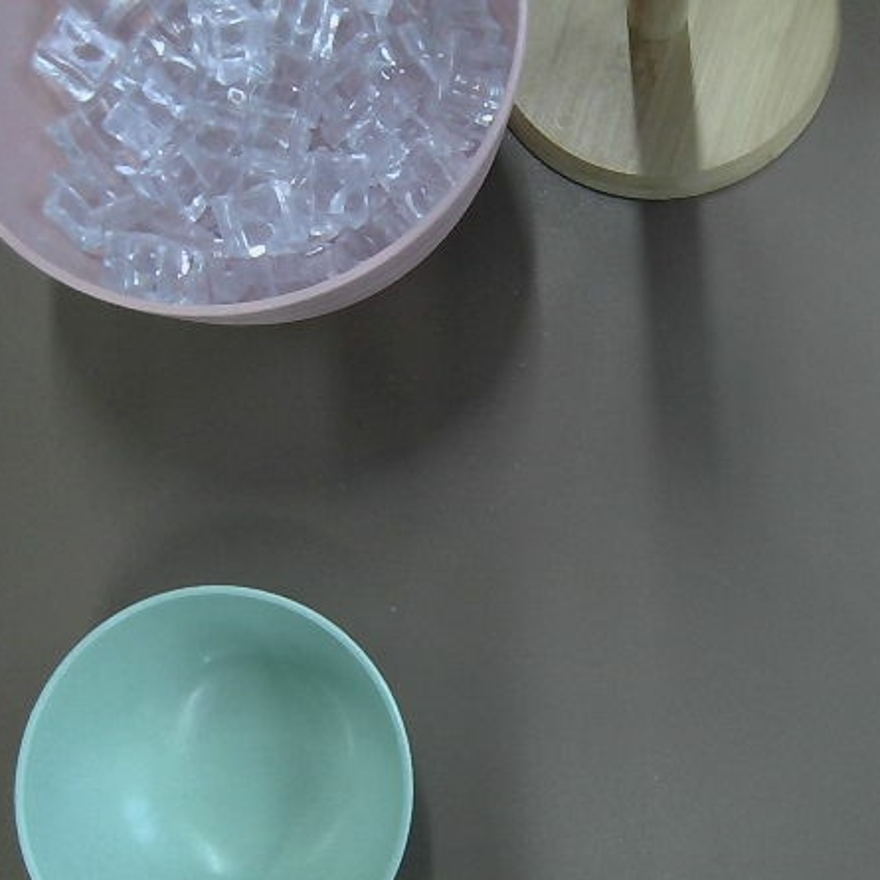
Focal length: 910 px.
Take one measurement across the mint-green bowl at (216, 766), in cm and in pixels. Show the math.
Real span: about 13.3 cm
Edges: (18, 768), (410, 768)
Apparent span = 410 - 18 = 392 px
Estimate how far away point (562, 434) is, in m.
0.374
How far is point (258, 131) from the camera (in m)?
0.346
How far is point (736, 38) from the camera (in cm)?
37.8
